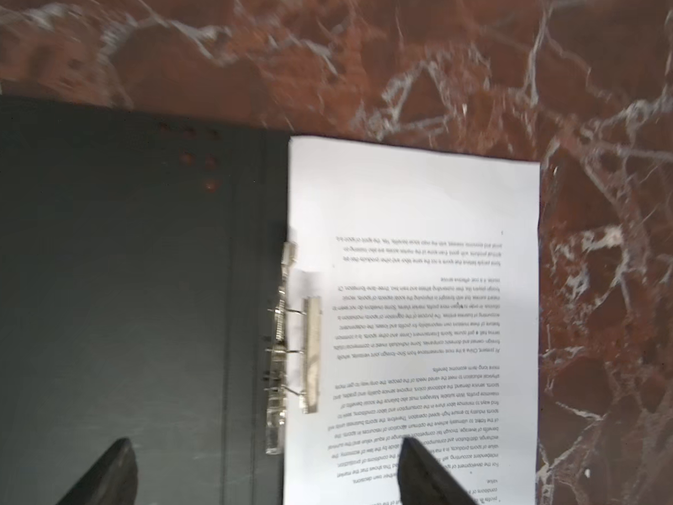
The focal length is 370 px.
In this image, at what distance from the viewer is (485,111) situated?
32.2 centimetres

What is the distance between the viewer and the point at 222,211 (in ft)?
0.746

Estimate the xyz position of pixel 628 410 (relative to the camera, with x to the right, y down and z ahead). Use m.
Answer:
(0.259, 0.135, 0.400)

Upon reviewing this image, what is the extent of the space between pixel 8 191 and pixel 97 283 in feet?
0.218

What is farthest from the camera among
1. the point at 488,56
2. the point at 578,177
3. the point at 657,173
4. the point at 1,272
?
the point at 657,173

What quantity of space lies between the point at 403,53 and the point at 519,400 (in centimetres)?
27.2

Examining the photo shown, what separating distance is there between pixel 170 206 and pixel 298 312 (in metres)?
0.106

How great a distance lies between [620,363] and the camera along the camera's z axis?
394mm

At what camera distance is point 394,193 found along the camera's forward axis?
0.931 feet

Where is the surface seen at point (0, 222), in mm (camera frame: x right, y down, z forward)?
(-184, -15, 172)

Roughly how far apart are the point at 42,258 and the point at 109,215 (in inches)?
1.66

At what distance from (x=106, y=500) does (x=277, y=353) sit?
0.177m

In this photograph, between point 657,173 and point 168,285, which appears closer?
point 168,285

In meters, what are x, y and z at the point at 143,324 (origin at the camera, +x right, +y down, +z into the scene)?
(-0.117, 0.041, 0.207)

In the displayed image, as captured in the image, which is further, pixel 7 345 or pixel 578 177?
pixel 578 177

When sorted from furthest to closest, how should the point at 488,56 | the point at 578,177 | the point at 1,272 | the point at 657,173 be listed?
the point at 657,173, the point at 578,177, the point at 488,56, the point at 1,272

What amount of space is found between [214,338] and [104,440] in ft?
0.274

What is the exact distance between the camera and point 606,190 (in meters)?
0.383

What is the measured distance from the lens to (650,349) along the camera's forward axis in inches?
16.21

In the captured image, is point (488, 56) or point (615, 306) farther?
point (615, 306)

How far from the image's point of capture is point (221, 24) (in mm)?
227

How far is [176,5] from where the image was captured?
215mm

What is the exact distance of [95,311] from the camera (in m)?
0.194
